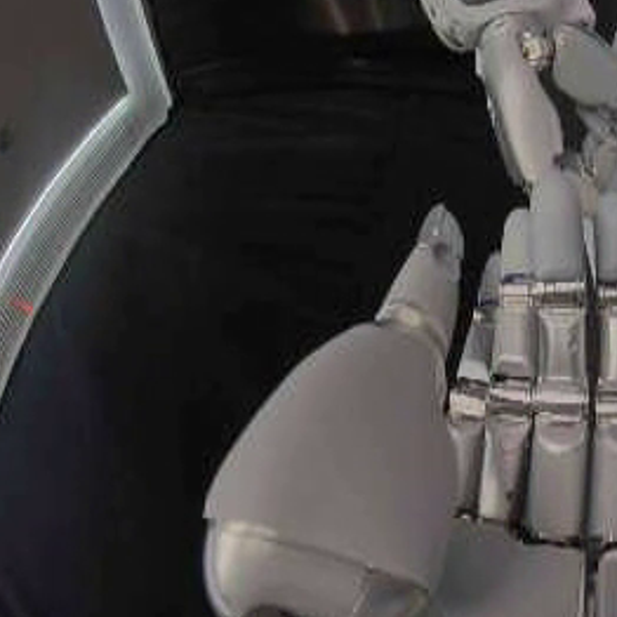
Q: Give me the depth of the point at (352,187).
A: The point at (352,187) sits about 106.8 cm away.
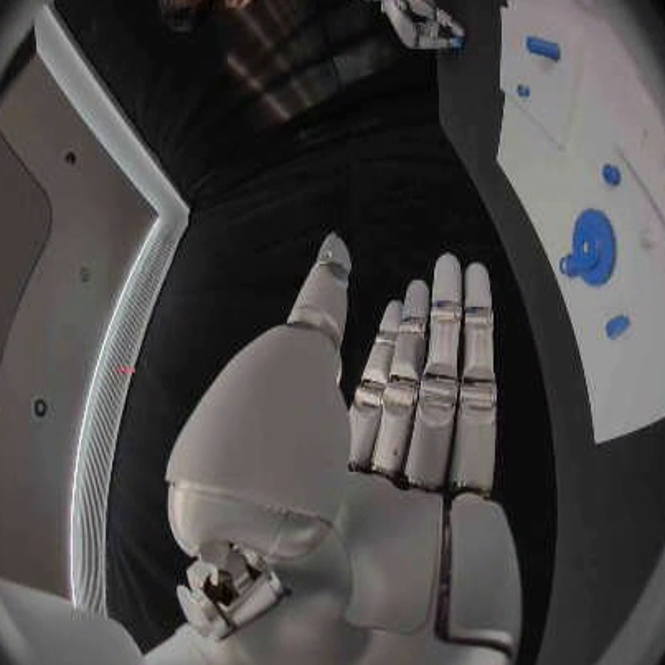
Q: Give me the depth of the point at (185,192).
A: The point at (185,192) sits about 150.9 cm away.
